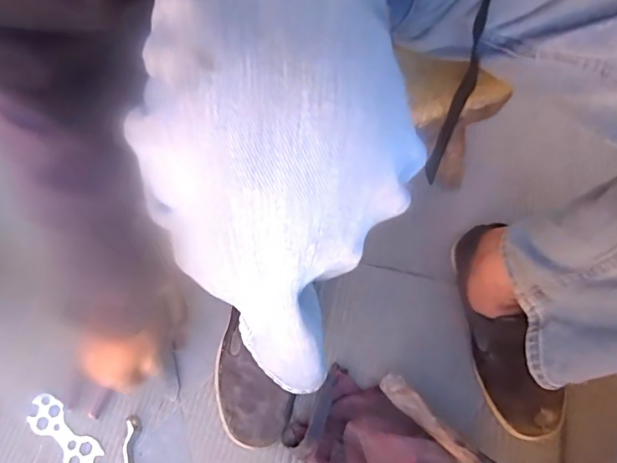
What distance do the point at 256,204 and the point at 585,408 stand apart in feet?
1.911

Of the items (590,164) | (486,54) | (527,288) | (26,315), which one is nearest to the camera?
(486,54)

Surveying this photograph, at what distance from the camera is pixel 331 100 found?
16.1cm

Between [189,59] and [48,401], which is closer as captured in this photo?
[189,59]

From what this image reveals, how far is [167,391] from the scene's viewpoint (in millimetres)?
570

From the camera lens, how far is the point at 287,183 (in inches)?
6.41

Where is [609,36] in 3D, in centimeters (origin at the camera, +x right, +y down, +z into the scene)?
(17.5, -11.4, 31.7)

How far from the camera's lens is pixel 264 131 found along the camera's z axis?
0.158 m

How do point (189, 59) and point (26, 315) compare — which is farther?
point (26, 315)

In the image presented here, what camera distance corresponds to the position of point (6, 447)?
528 millimetres

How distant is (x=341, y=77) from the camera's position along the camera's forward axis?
0.533 ft

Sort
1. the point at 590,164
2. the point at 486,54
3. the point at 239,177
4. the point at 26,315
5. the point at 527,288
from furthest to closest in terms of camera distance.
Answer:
the point at 590,164 → the point at 26,315 → the point at 527,288 → the point at 486,54 → the point at 239,177

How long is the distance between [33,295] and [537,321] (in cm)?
65.0

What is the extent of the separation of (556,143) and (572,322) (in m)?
0.414

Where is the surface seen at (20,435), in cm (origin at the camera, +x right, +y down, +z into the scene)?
(-36.2, 25.6, 53.8)

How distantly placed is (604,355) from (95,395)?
0.535 meters

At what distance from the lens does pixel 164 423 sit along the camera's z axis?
0.551 meters

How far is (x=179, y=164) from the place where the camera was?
0.172 metres

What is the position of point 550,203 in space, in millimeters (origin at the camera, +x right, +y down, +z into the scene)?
(352, -40, 769)

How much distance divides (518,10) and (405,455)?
15.52 inches

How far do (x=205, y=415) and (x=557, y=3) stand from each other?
20.60 inches

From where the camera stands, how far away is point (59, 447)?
0.533 m

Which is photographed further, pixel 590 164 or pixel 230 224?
pixel 590 164
